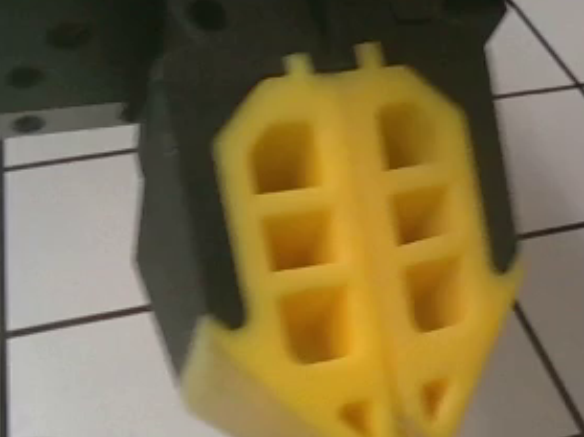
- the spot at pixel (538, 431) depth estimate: 29 centimeters
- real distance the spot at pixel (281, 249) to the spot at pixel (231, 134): 2 centimeters
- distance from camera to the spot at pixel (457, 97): 13 centimeters
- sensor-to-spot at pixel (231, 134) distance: 11 centimeters
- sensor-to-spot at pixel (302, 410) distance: 11 centimeters
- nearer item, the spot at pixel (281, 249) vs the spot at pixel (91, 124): the spot at pixel (281, 249)
